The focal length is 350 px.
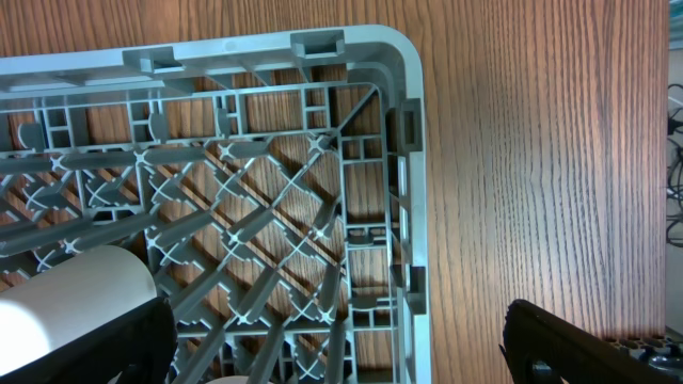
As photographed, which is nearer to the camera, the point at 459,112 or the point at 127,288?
the point at 127,288

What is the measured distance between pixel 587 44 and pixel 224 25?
0.297 meters

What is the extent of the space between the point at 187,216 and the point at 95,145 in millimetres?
97

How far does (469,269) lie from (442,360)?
88 mm

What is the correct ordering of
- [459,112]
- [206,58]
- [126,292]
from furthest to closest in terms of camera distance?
[459,112]
[126,292]
[206,58]

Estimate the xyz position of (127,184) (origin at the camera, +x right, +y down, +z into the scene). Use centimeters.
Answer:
(-18.3, -0.6, 29.8)

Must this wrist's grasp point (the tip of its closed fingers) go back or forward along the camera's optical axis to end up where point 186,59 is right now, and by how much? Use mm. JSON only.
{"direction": "forward", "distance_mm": 102}

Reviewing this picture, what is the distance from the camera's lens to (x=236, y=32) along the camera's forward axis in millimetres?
286

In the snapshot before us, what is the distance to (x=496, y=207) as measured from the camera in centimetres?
29.7

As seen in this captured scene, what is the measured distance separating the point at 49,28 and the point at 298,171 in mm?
243

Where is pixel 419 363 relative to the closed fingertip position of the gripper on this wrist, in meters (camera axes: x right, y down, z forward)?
(0.049, 0.069, 0.112)

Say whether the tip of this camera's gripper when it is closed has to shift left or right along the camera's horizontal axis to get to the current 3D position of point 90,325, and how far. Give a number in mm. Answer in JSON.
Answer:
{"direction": "left", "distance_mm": 158}

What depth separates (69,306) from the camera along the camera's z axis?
0.688 ft

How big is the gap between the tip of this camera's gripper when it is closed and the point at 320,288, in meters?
0.220

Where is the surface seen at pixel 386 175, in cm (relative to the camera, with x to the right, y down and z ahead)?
(4.0, -1.3, 28.8)

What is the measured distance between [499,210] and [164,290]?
29.8 centimetres

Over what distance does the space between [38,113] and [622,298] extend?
0.524m

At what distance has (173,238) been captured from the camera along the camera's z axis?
292 millimetres

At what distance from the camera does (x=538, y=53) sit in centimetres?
28.0

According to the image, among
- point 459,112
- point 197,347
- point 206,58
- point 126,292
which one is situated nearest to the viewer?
point 206,58

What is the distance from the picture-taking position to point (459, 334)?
311mm

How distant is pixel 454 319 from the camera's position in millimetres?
310

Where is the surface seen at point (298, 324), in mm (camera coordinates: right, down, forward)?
(-35, 118, 304)

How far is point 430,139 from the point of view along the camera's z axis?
292 mm

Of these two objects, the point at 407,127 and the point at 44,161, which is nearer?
the point at 407,127

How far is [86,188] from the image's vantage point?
29.5cm
